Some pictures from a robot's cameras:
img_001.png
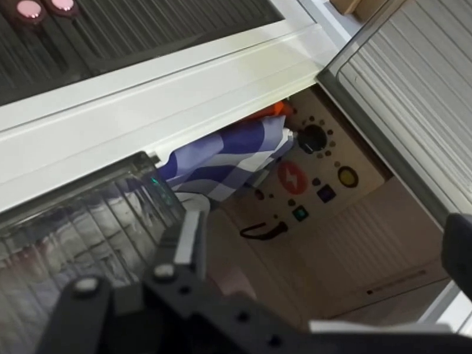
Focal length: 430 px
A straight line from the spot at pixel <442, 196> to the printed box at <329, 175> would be 112 mm long.
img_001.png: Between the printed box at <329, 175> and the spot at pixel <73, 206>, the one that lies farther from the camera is the printed box at <329, 175>.
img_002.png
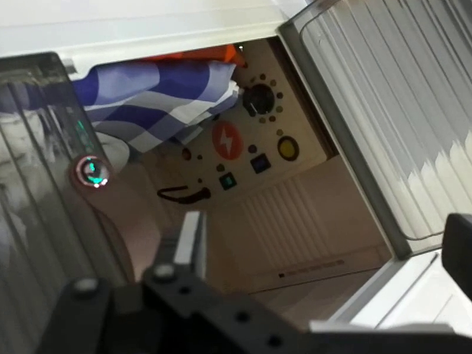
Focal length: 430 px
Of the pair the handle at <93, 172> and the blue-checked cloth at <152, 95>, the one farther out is the blue-checked cloth.
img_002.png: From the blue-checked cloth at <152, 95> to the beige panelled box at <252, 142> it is 117 mm.
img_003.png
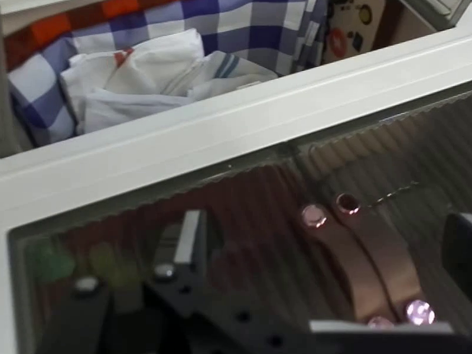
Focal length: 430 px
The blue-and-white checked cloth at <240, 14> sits 537 mm from the camera.
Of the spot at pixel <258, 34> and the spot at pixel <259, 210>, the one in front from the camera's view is the spot at pixel <259, 210>.
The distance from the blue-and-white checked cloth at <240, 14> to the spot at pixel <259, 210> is 340 mm.
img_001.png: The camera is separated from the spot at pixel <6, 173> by 251 mm.
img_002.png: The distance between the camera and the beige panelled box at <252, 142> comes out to 410 mm.
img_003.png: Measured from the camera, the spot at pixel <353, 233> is 271 mm away.
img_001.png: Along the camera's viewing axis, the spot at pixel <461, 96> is 327 mm out.
